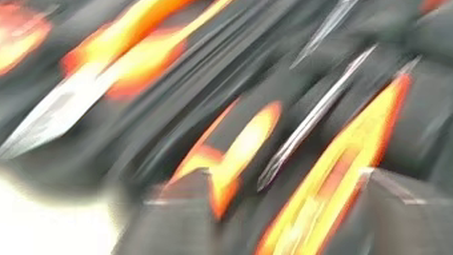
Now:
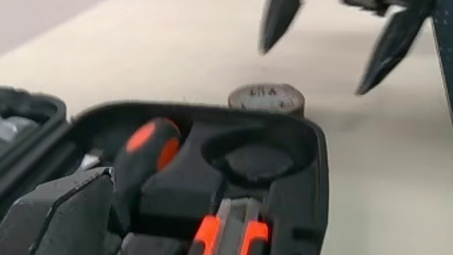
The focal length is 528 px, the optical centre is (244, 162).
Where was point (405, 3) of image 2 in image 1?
out of view
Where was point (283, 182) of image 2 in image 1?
out of view
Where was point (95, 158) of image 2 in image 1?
out of view
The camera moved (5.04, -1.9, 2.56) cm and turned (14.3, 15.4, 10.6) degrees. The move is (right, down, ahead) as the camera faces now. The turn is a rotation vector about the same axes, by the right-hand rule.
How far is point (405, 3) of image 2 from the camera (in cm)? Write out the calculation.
Match in image 1: out of view, so can't triangulate
Depth by eye ≈ 31.6 cm
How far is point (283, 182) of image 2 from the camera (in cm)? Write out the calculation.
Match in image 1: out of view, so can't triangulate
Depth by eye ≈ 24.4 cm
